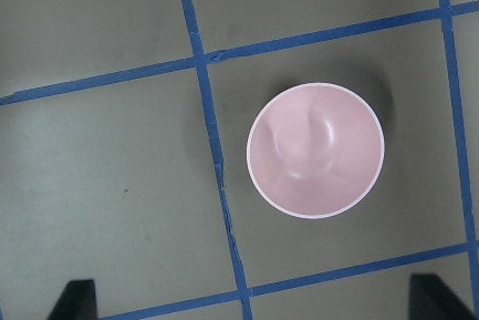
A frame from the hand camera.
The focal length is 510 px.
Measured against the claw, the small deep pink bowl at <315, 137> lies right.
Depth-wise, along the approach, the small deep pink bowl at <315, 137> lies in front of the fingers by 13.0 inches.
